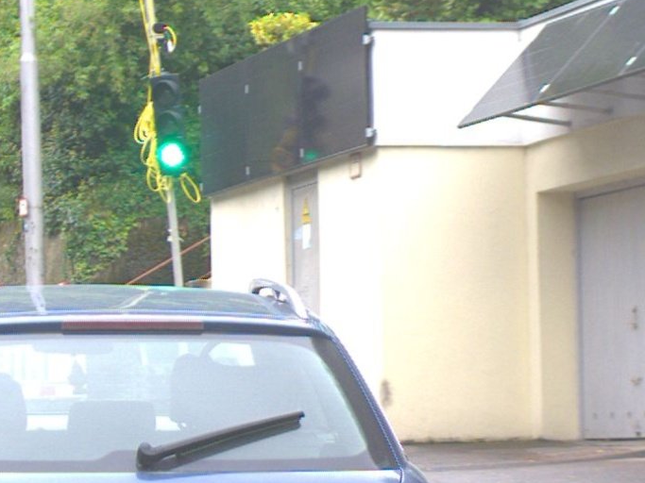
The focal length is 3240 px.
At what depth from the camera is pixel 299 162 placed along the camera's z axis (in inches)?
1133

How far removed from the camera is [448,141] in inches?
1037

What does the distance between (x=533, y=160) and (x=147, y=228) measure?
10.6 meters

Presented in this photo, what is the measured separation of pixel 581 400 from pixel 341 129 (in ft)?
10.7

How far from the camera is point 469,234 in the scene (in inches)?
1038

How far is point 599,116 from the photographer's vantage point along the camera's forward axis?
25541 millimetres

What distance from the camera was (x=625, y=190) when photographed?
2603 centimetres

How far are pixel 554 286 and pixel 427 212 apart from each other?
1218 mm

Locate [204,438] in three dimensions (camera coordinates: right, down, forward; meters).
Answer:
(-0.27, 0.45, 7.39)

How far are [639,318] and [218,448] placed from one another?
18413 mm

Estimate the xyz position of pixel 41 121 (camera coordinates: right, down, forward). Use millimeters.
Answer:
(-3343, -1421, 38407)

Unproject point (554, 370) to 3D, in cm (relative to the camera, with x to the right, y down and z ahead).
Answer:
(189, 105, 2646)

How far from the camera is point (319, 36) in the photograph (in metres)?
30.7

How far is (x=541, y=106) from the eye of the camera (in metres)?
26.5

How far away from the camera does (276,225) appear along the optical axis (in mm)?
30015

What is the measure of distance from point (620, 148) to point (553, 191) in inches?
56.8

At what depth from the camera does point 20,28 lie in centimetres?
3882
